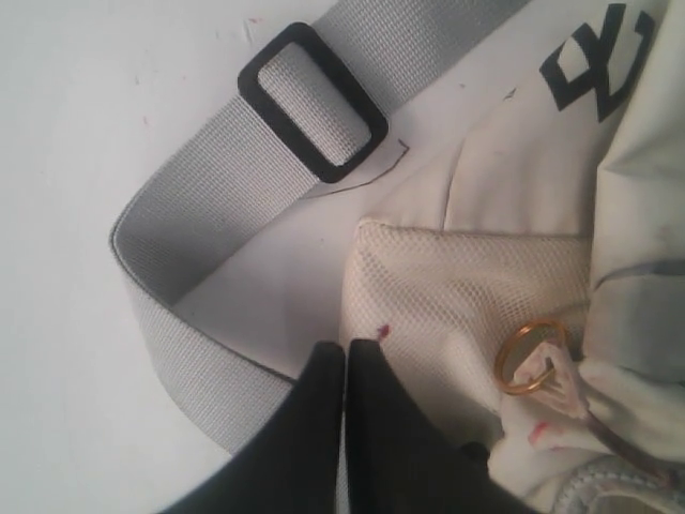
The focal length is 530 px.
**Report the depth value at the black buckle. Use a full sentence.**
The black buckle sits 15.5 centimeters from the camera.

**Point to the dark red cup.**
This photo doesn't show any dark red cup.

